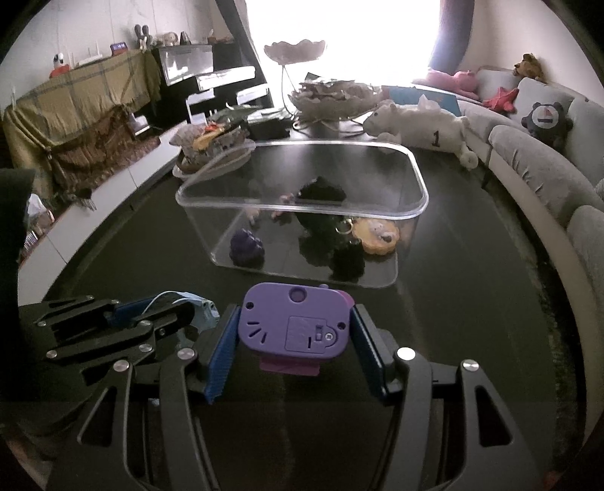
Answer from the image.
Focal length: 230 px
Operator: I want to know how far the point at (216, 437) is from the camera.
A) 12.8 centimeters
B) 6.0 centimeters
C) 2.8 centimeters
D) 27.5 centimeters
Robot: A
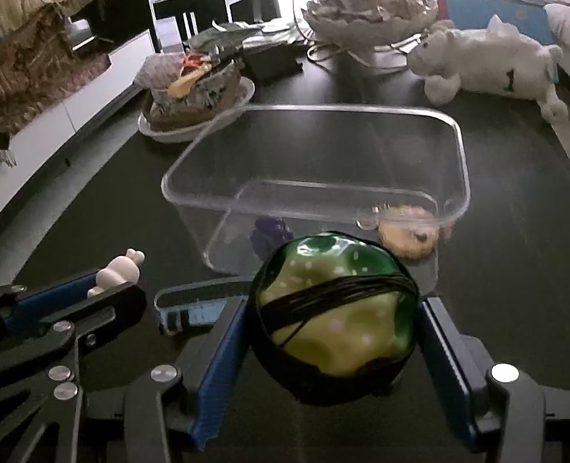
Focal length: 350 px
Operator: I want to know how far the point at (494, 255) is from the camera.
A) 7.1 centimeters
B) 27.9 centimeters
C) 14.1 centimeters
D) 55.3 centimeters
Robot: B
